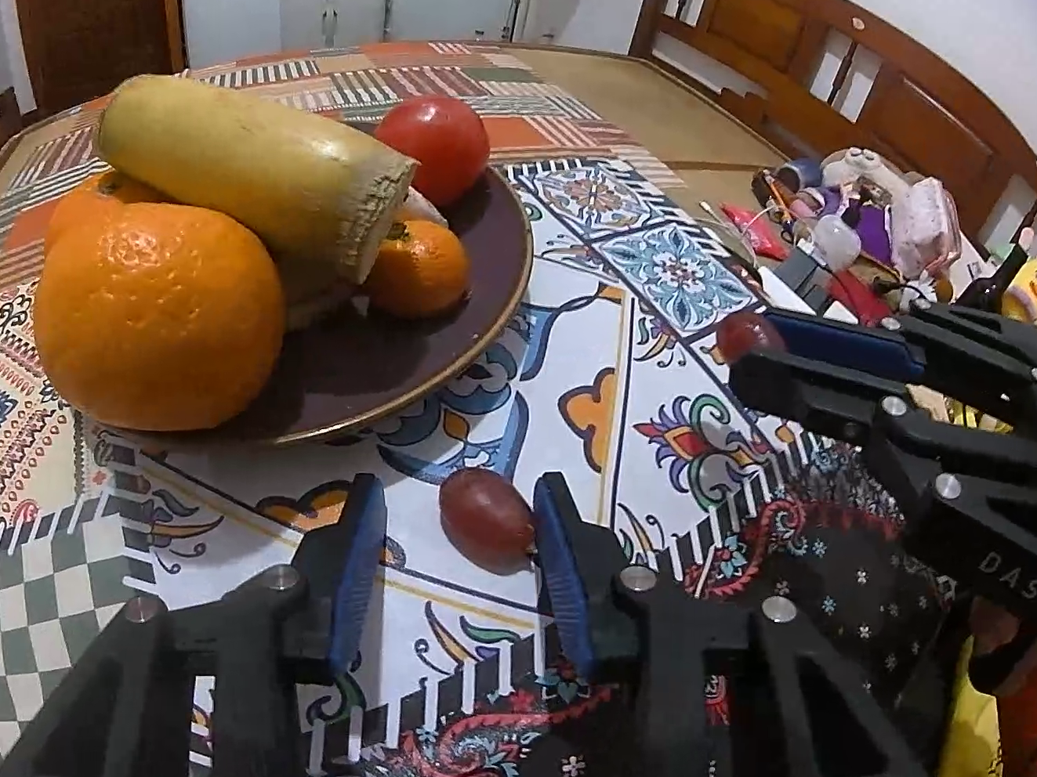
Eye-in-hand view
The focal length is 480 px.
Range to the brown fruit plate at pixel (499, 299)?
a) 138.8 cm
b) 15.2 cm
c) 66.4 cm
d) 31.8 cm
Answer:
b
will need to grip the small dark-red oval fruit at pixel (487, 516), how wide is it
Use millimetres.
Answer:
22 mm.
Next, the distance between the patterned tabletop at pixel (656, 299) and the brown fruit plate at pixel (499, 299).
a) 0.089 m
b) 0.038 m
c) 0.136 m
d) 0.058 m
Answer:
a
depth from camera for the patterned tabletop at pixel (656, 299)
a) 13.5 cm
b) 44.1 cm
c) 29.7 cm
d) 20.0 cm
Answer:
d
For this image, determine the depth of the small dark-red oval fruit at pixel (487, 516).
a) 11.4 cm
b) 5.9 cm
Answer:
a
